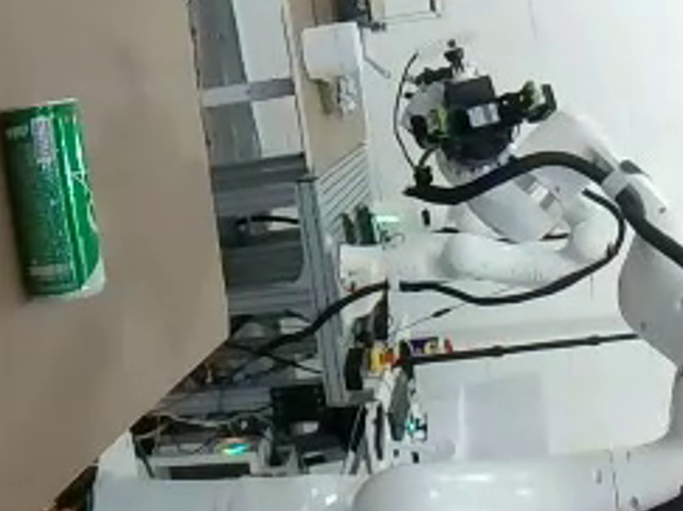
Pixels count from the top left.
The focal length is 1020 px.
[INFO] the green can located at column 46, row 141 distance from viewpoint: 66 cm
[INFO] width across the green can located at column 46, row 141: 5 cm
